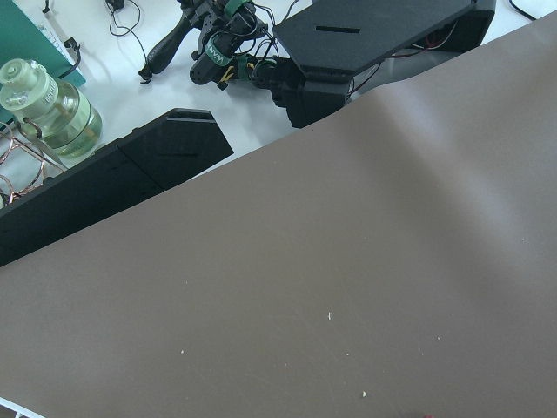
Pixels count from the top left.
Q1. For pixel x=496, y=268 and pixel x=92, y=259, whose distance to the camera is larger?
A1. pixel x=92, y=259

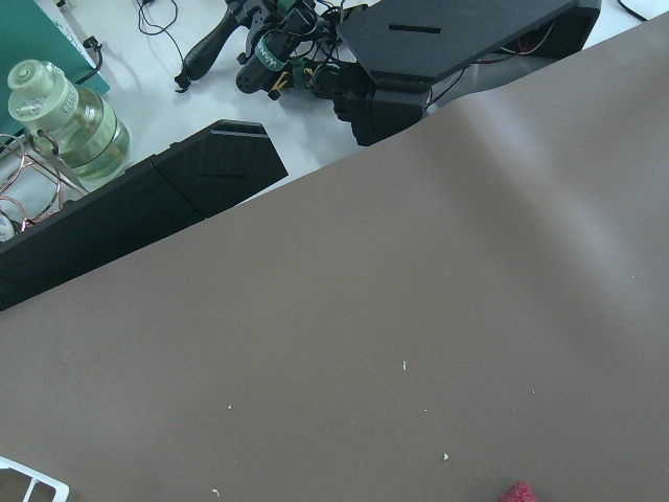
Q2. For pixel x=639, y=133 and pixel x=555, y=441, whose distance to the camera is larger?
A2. pixel x=639, y=133

